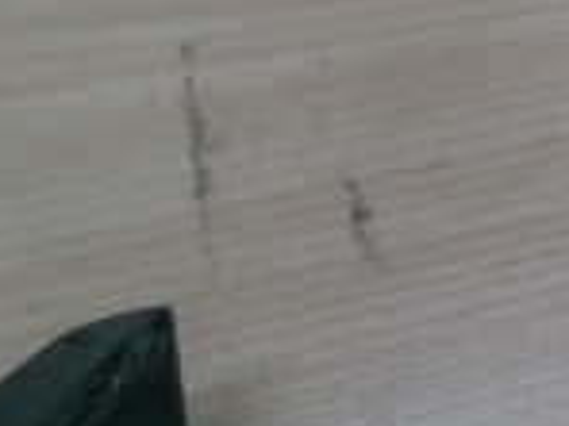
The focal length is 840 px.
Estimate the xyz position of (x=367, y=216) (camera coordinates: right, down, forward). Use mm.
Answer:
(12, 1, 117)

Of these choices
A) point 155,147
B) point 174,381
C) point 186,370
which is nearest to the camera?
point 174,381

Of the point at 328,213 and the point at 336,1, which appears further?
the point at 336,1

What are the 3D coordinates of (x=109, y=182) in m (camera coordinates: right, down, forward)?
(-0.024, -0.004, 0.129)

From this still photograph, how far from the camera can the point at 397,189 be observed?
0.389 ft

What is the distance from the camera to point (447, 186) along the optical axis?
117 millimetres

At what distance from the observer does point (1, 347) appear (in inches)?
4.67

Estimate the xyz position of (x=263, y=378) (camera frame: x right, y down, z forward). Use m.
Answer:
(-0.002, 0.021, 0.108)

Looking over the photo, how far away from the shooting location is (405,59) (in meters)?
0.131

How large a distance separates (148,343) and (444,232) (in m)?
0.047

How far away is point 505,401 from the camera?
0.099 meters

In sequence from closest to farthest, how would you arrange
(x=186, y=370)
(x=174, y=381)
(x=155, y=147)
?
(x=174, y=381), (x=186, y=370), (x=155, y=147)

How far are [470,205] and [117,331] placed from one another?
0.053 m

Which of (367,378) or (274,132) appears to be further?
(274,132)

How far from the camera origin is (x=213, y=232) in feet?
0.397

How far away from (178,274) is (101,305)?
1.1cm

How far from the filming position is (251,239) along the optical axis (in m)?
0.119

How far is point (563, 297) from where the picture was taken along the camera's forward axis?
105 millimetres

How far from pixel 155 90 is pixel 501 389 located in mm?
71

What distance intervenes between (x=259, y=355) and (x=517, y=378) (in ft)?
0.109

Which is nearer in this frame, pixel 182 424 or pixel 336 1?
pixel 182 424

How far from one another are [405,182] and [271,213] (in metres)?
0.019

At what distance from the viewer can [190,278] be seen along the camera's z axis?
0.118 m
